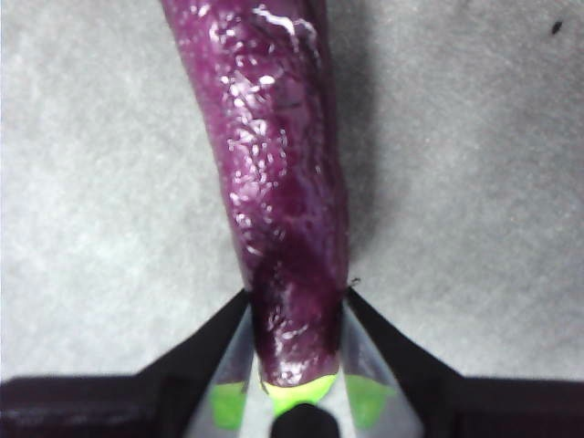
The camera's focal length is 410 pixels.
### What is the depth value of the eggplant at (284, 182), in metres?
0.099

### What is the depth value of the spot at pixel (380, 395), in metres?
0.084

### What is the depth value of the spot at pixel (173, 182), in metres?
0.144

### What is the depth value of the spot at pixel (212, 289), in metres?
0.149

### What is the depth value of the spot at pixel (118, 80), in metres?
0.139

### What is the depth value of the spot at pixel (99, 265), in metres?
0.152

